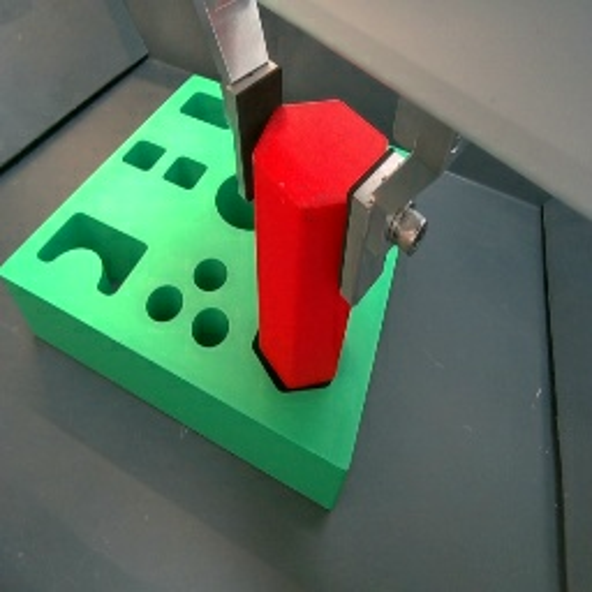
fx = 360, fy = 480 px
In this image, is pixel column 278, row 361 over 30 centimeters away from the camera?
Nope.
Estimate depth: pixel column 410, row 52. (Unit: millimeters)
Approximately 69 millimeters.
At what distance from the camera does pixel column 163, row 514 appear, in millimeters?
Approximately 207 millimeters.
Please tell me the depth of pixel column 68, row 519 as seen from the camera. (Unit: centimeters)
Approximately 20.2 centimeters.
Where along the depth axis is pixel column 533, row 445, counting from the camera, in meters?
Approximately 0.245 meters.
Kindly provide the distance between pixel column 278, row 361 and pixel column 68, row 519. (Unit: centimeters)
Approximately 14.0 centimeters.
